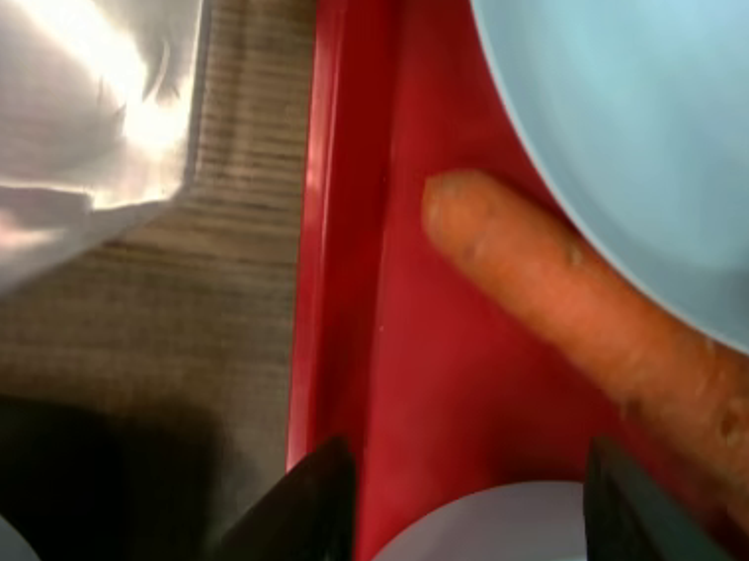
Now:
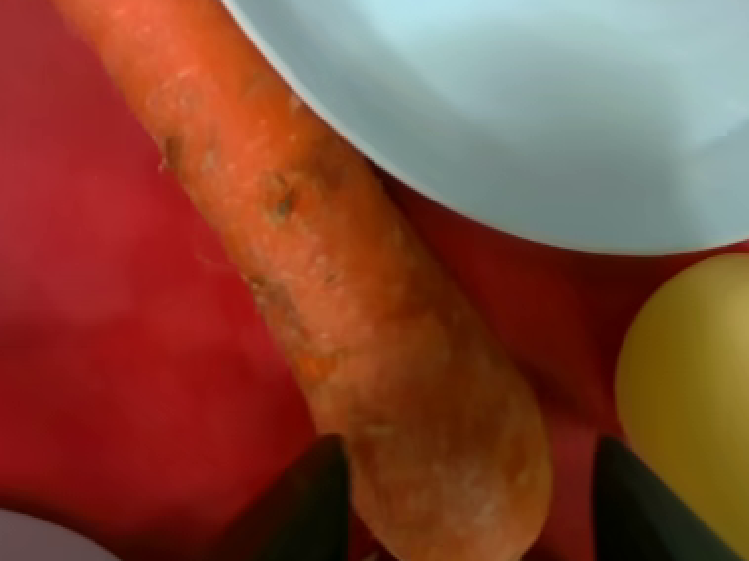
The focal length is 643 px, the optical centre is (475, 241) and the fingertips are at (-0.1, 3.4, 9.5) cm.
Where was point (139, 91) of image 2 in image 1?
[605, 375]
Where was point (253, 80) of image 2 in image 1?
[682, 342]
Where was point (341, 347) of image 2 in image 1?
out of view
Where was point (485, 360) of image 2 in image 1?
out of view
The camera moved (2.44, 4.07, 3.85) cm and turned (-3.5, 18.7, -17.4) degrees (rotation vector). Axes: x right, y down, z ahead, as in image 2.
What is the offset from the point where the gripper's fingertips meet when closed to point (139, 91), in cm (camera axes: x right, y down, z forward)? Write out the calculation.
Match in image 1: (605, 375)
Lens distortion: small
Corrected for the turn = (605, 375) rotated by (3.5, -18.7, 17.4) degrees = (356, 335)
Disparity in y = 335 − 91 = 244 px
Pixels from centre = 335 − 241 = 94 px
Depth = (focal length × move down − pixels from centre × move ahead) / disparity = (643 × 4.07 − 94 × 3.85) / 244 = (2617.01 − 361.9) / 244 = 2255.11 / 244 = 9.2 cm
Right of the camera = (x − centre x) × depth / focal length = (139 − 475) × 9.2 / 643 = -4.8 cm
Down from the camera = (y − centre y) × depth / focal length = (91 − 241) × 9.2 / 643 = -2.1 cm
From the fingertips = (right, down, depth) − fingertips = (-4.8, -2.1, 9.2) − (-0.1, 3.4, 9.5) = (-4.7, -5.5, -0.3) cm
Between the fingers? no
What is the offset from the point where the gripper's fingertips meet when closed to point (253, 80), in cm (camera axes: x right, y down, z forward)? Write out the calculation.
Match in image 1: (682, 342)
Lens distortion: small
Corrected for the turn = (682, 342) rotated by (3.5, -18.7, 17.4) degrees = (436, 322)
Disparity in y = 322 − 80 = 242 px
Pixels from centre = 322 − 241 = 81 px
Depth = (focal length × move down − pixels from centre × move ahead) / disparity = (643 × 4.07 − 81 × 3.85) / 242 = (2617.01 − 311.85) / 242 = 2305.16 / 242 = 9.5 cm
Right of the camera = (x − centre x) × depth / focal length = (253 − 475) × 9.5 / 643 = -3.3 cm
Down from the camera = (y − centre y) × depth / focal length = (80 − 241) × 9.5 / 643 = -2.4 cm
From the fingertips = (right, down, depth) − fingertips = (-3.3, -2.4, 9.5) − (-0.1, 3.4, 9.5) = (-3.2, -5.8, 0.0) cm
Between the fingers? no
